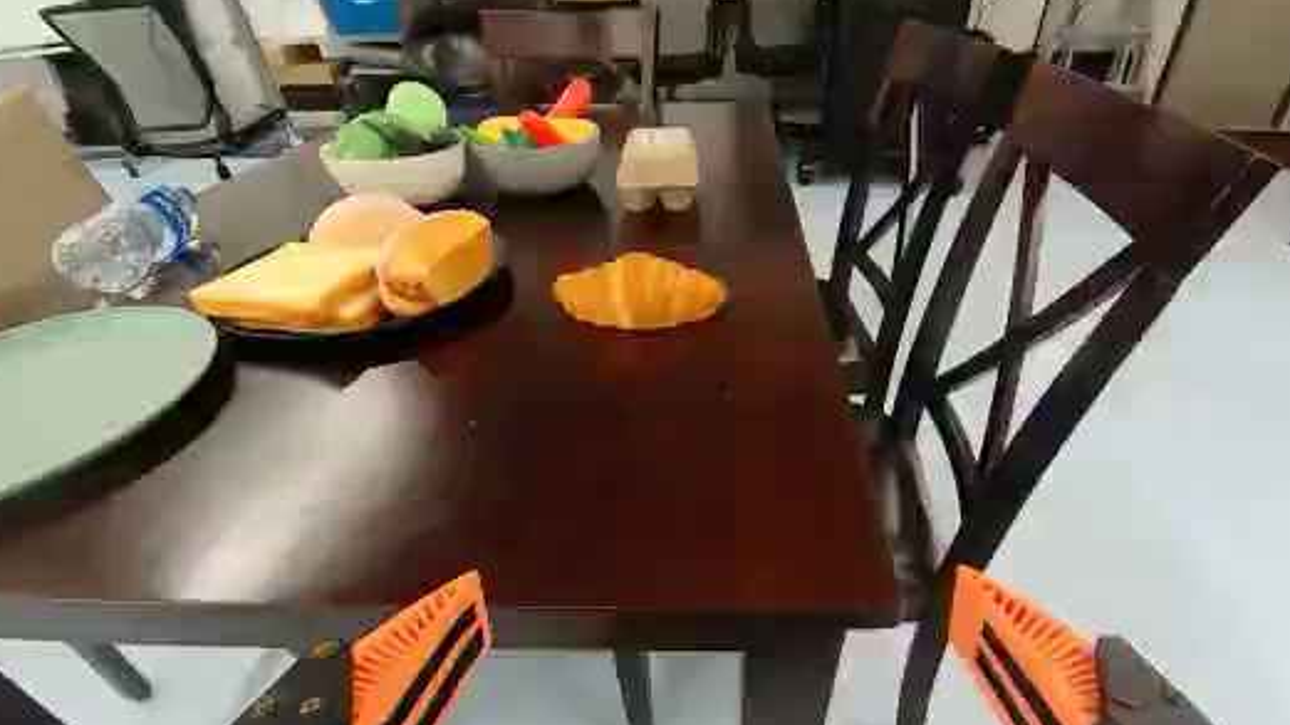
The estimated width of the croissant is 6.4 cm.
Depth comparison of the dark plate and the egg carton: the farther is the egg carton.
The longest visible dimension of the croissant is 14.8 cm.
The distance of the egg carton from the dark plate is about 32.4 cm.
